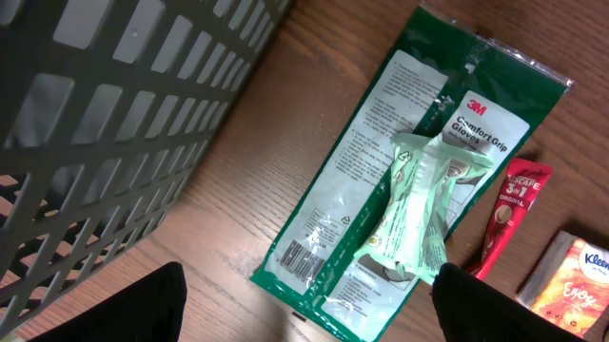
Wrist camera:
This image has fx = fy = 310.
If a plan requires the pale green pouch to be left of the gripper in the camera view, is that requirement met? no
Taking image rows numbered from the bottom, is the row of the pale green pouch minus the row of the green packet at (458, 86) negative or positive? negative
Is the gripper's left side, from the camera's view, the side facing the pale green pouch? no
